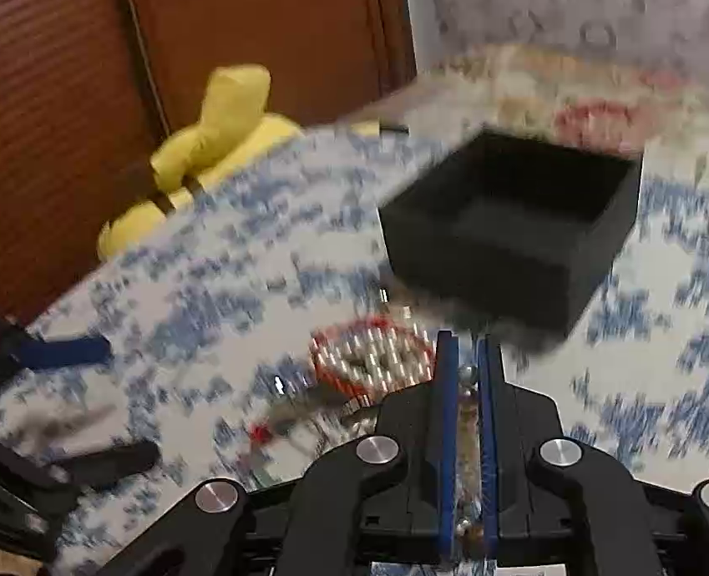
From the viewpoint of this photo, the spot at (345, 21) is 1236 millimetres away.
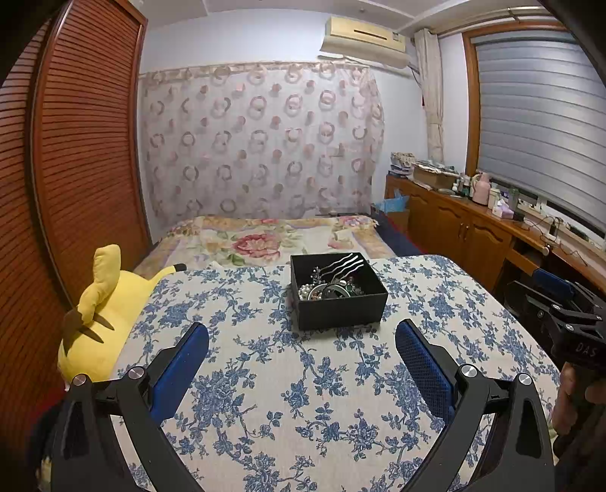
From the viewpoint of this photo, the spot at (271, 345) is 299 millimetres away.
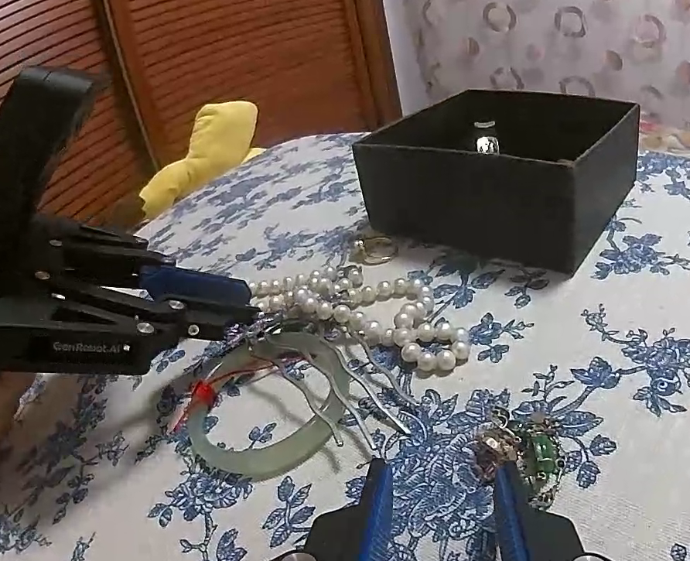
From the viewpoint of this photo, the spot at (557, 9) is 1671 millimetres away.
